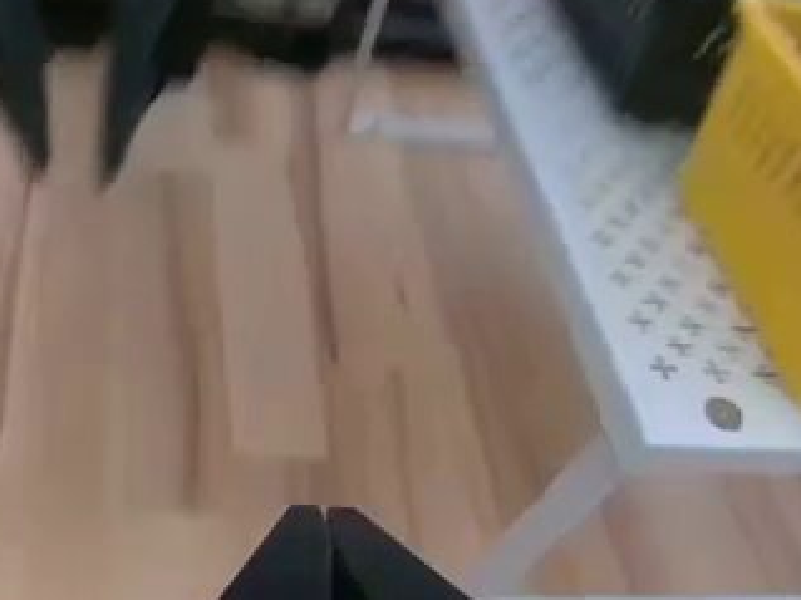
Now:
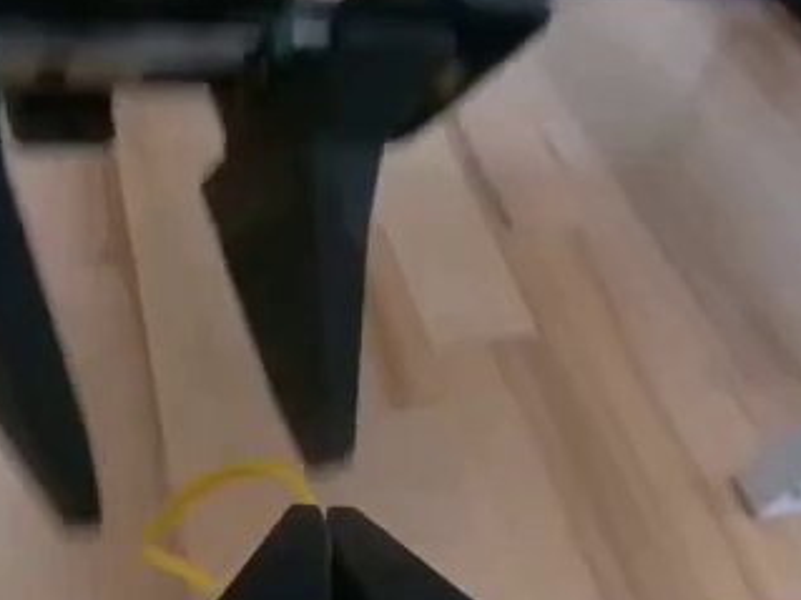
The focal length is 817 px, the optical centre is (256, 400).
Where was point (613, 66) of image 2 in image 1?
[488, 227]
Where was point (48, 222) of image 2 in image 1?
out of view
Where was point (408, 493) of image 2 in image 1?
[170, 578]
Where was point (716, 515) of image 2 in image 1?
out of view
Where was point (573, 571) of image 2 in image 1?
out of view
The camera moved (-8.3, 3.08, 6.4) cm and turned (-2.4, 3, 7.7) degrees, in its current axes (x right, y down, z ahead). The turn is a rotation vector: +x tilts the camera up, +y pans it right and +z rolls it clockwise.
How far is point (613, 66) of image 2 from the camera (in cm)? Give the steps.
Same point in image 1: (488, 227)
Lens distortion: small
With the camera's turn undone = (488, 227) rotated by (2.4, -3, -7.7) degrees = (417, 167)
Disparity in x = 417 - 613 = -196 px
Pixels from centre = 417 - 256 = 161 px
Depth = (focal length · move right - pixels from centre · move ahead) / disparity = (817 · (-8.3) - 161 · 6.4) / (-196) = (-6781.1 - 1030.4) / (-196) = -7811.5 / (-196) = 39.9 cm
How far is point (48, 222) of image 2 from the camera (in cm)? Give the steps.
Same point in image 1: out of view, so can't triangulate
Depth ≈ 28.0 cm
